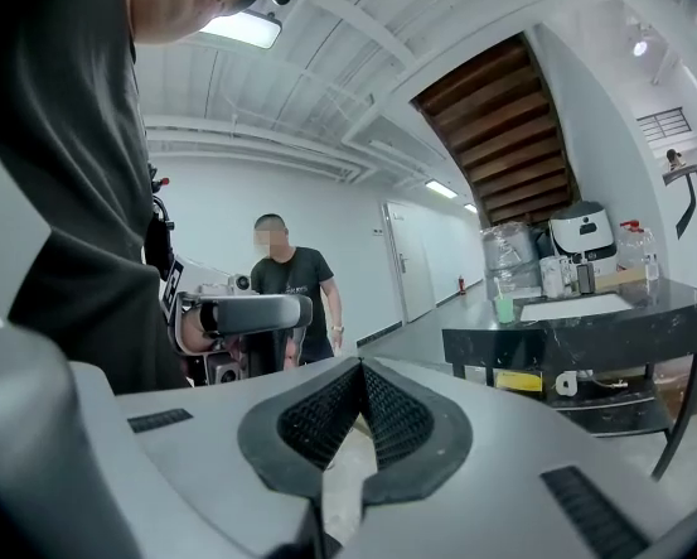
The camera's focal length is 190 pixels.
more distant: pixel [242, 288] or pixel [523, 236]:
Pixel [523, 236].
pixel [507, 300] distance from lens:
0.6 m.
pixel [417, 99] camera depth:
1.4 m.
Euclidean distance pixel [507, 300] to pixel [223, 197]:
2.3 m.
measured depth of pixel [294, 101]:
1.4 m.
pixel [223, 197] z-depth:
1.6 m.
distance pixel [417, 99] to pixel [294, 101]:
1.2 m.
